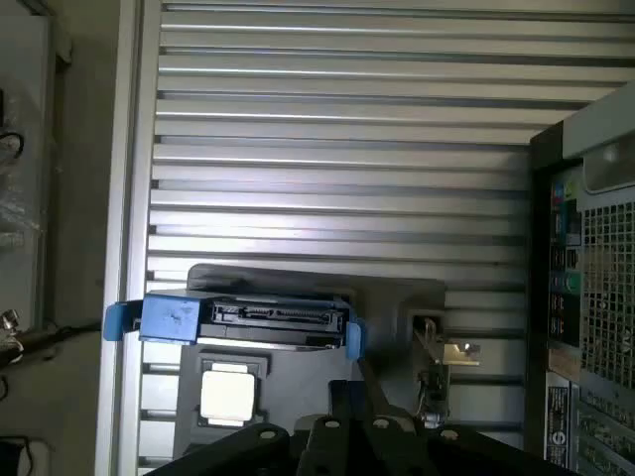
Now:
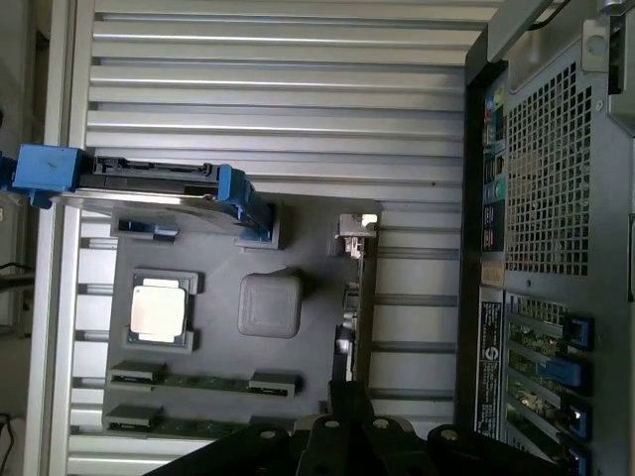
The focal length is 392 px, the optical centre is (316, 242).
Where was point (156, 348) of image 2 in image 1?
[226, 433]
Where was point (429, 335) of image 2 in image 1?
[494, 414]
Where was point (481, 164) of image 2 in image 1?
[547, 249]
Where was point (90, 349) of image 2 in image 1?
[156, 429]
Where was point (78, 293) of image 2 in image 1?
[143, 372]
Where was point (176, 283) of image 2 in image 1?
[245, 368]
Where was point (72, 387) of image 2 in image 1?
[138, 466]
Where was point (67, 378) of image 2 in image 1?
[133, 457]
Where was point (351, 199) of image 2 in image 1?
[415, 280]
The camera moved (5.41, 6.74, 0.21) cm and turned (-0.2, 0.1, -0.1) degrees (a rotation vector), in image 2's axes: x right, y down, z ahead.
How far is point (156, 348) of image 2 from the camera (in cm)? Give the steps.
Same point in image 1: (226, 433)
Lens distortion: small
Corrected for the turn = (226, 433) rotated by (0.2, -0.1, 0.1) degrees = (225, 431)
Disparity in y = 431 - 348 = 83 px
Pixels from centre = 431 - 242 = 189 px
Depth = (focal length * move down - pixels from centre * move ahead) / disparity = (392 * 6.74 - 189 * 0.21) / 83 = (2642.08 - 39.69) / 83 = 2602.39 / 83 = 31.4 cm
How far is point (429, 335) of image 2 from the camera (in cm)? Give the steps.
Same point in image 1: (494, 414)
Lens distortion: small
Corrected for the turn = (494, 414) rotated by (0.2, -0.1, 0.1) degrees = (493, 413)
Disparity in y = 413 - 335 = 78 px
Pixels from centre = 413 - 242 = 171 px
Depth = (focal length * move down - pixels from centre * move ahead) / disparity = (392 * 6.74 - 171 * 0.21) / 78 = (2642.08 - 35.91) / 78 = 2606.17 / 78 = 33.4 cm
